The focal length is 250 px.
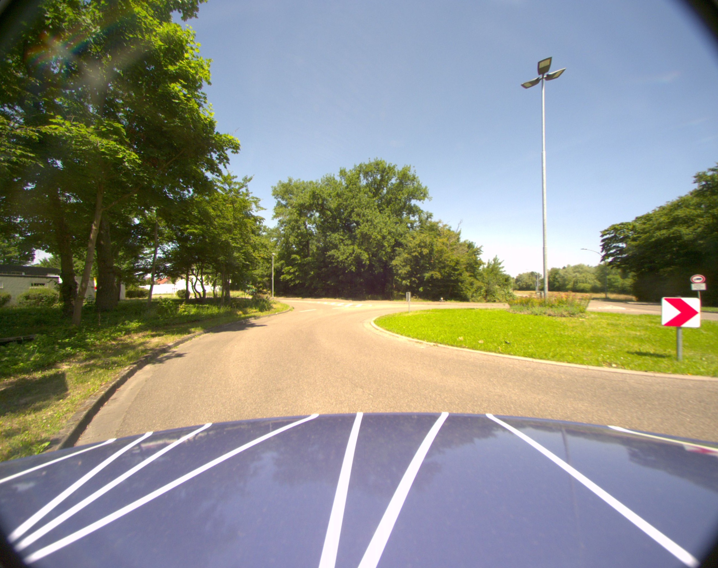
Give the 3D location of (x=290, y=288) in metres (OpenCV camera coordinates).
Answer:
(-11.13, 0.28, 40.34)

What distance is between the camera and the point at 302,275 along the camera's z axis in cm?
3570

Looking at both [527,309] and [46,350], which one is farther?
[527,309]

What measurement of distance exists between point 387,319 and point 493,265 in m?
31.0

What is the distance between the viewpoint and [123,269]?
21345 millimetres

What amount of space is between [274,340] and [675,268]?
37946 mm

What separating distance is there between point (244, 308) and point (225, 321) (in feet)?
12.6

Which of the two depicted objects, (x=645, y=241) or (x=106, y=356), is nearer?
(x=106, y=356)

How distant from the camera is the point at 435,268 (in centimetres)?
2686

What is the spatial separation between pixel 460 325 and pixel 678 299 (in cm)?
3560

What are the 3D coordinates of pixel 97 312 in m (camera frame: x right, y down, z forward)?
(-11.70, 1.12, 11.22)

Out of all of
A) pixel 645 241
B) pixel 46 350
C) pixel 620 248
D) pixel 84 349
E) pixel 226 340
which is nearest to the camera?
pixel 46 350

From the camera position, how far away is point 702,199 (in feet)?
70.6

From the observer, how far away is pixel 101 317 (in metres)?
10.4

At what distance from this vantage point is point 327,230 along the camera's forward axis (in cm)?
3234

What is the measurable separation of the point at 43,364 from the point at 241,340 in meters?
3.99

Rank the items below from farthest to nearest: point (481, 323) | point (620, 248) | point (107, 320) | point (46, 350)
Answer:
1. point (620, 248)
2. point (107, 320)
3. point (481, 323)
4. point (46, 350)

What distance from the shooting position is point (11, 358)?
5.14 metres

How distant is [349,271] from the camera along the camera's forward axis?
32.7 m

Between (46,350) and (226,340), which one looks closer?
(46,350)

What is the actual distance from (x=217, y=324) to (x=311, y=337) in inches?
210

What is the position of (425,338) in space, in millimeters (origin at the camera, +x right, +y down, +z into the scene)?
(1899, 1502, 7306)

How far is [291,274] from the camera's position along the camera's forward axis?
36.6 meters
